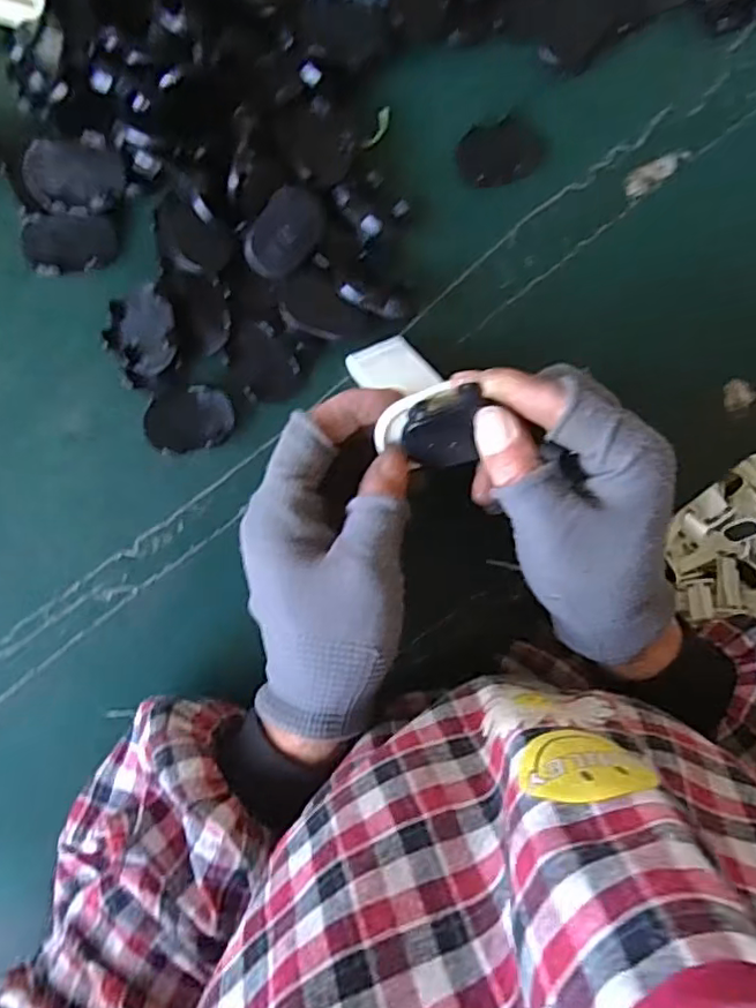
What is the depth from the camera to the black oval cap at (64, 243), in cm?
32.4
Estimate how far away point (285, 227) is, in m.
0.32
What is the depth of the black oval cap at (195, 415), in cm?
32.6
